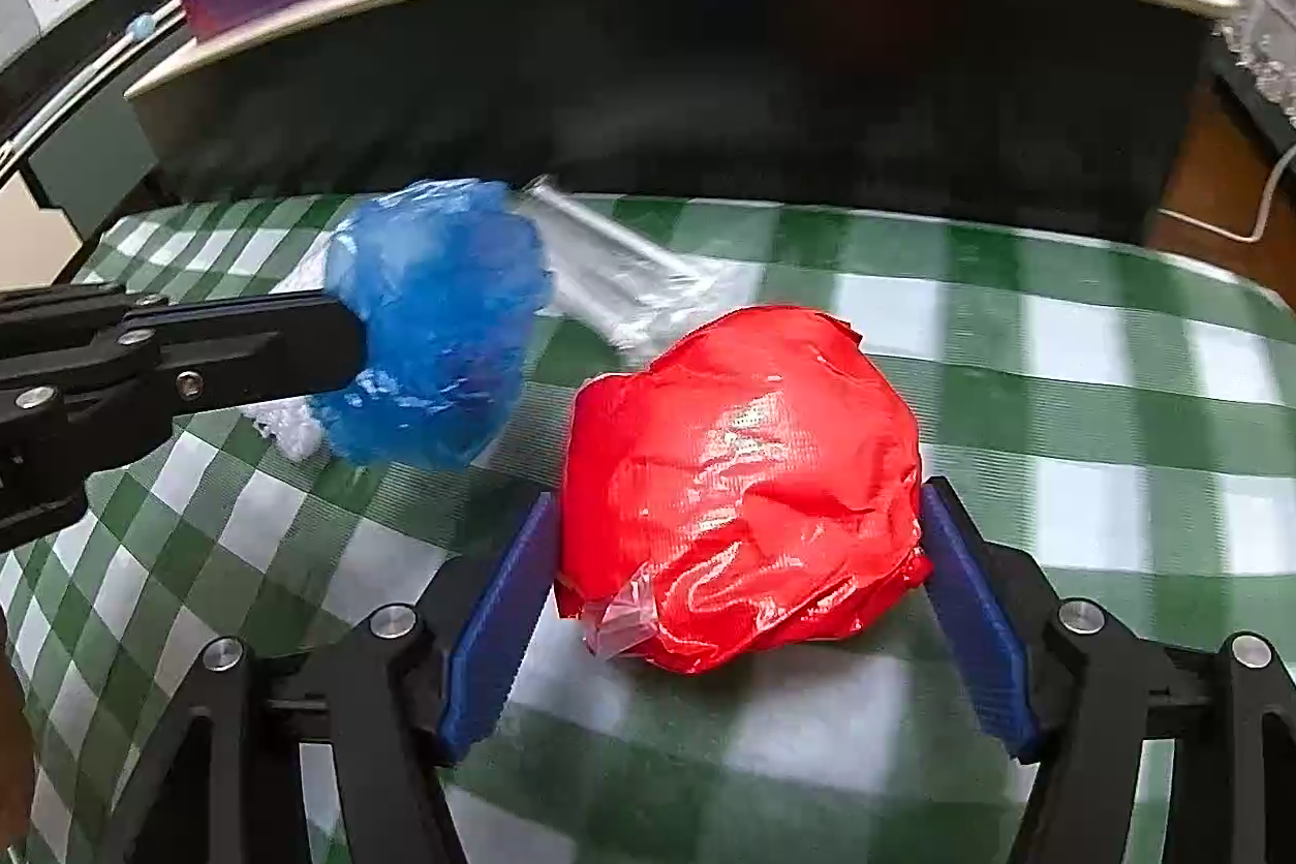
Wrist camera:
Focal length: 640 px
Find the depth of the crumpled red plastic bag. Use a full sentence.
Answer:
Looking through the camera, the crumpled red plastic bag is about 10 cm away.
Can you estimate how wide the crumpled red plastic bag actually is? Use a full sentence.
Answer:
Side to side, the width of the crumpled red plastic bag is about 7 cm.
